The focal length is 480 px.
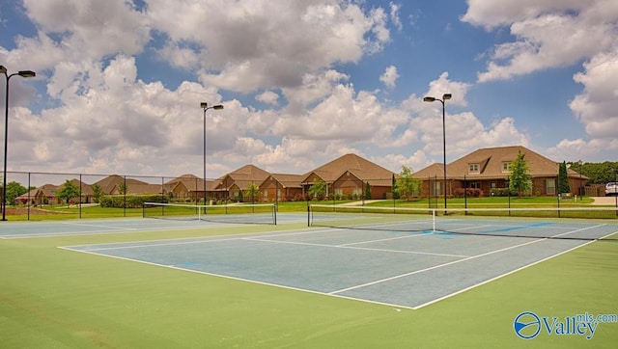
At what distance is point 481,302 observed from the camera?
20.1 feet

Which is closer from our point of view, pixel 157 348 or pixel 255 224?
pixel 157 348

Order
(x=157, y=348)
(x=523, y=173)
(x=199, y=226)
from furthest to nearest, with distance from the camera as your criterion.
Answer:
(x=523, y=173) > (x=199, y=226) > (x=157, y=348)

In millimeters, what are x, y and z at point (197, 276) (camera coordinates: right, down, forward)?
(-1935, 1768, 8258)

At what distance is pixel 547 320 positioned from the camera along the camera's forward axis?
523 cm

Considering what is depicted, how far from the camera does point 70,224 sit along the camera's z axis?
25078mm

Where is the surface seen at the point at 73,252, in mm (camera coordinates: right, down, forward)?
(-5837, 1930, 11812)

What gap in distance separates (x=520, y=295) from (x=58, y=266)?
836 cm

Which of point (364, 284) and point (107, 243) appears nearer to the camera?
point (364, 284)

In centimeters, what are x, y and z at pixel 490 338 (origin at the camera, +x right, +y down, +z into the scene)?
(173, 157, 455)

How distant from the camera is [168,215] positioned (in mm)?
33375

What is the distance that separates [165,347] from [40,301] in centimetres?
295

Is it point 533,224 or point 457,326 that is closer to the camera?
point 457,326

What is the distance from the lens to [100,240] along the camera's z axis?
1498 centimetres

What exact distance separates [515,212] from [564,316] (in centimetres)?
3039

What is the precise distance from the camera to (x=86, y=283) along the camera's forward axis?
750 centimetres

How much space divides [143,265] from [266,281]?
3.19 m

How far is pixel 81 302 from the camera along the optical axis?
6207mm

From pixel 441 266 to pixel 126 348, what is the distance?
655 cm

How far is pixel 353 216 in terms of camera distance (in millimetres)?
32750

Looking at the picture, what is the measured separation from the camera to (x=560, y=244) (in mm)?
13750

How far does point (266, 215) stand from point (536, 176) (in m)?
34.6

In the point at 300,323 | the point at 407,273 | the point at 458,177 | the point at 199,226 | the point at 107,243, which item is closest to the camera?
the point at 300,323
